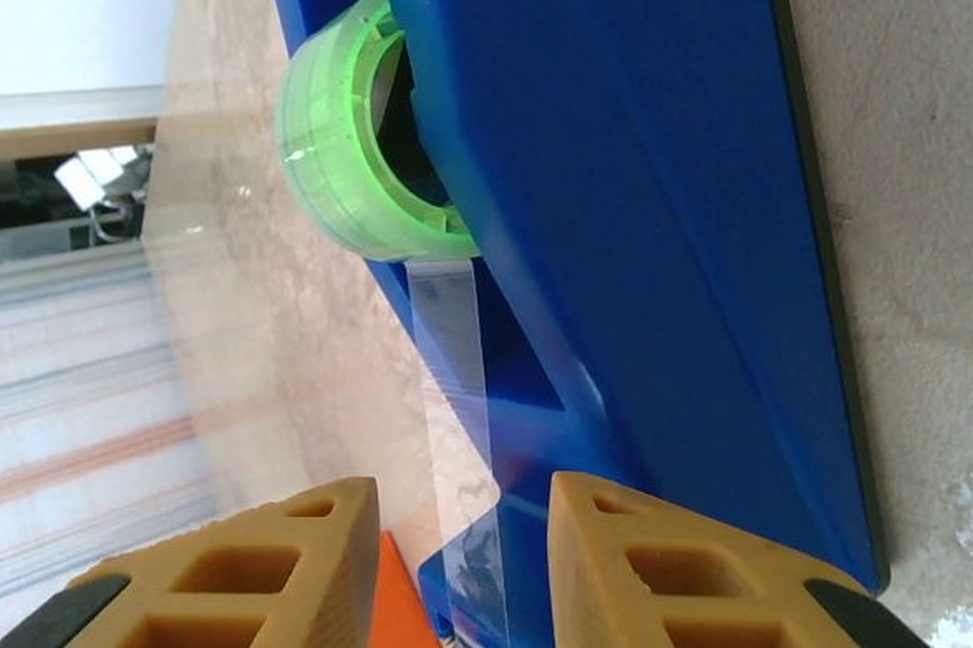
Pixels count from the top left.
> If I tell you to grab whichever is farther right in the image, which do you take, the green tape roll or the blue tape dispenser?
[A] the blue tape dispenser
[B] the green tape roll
A
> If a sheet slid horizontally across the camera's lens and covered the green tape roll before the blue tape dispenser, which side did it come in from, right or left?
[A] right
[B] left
B
